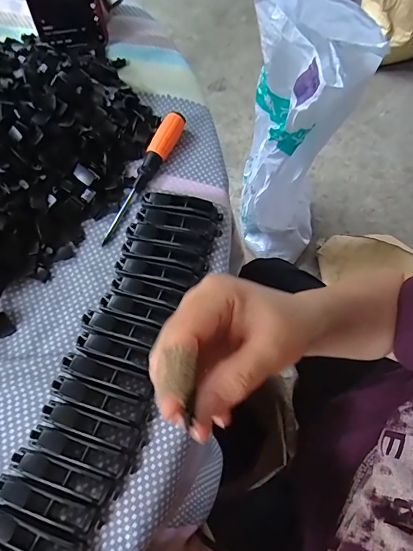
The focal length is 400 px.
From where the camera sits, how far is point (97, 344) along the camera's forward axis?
1.017 ft

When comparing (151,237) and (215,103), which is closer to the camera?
(151,237)

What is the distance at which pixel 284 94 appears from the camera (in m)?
0.884

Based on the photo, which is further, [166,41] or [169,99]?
[166,41]

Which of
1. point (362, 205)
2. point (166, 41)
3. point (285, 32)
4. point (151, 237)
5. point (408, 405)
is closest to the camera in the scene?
point (408, 405)

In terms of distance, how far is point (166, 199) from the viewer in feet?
1.220

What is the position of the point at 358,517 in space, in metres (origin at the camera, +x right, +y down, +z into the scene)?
(0.116, 0.185, 0.285)

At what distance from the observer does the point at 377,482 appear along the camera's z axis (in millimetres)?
289

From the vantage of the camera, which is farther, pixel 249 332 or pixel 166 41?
pixel 166 41

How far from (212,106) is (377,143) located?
2.181 feet

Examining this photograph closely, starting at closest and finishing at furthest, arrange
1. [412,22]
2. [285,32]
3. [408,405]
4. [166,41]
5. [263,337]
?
[263,337] → [408,405] → [166,41] → [285,32] → [412,22]

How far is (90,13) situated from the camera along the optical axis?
48.2 centimetres

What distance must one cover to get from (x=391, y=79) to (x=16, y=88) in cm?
176.1

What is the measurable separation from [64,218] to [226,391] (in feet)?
0.855

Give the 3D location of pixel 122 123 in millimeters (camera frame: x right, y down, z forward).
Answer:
(-85, -155, 423)

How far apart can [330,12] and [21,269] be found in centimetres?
84.3

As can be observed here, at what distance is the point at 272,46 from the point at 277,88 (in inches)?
3.92

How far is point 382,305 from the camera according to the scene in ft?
1.136

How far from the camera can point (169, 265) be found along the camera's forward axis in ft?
1.121

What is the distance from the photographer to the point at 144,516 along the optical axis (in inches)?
10.57

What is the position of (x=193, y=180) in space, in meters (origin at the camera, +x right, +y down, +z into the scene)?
(-0.012, -0.094, 0.403)

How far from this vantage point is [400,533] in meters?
0.240

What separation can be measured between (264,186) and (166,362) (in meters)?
0.941
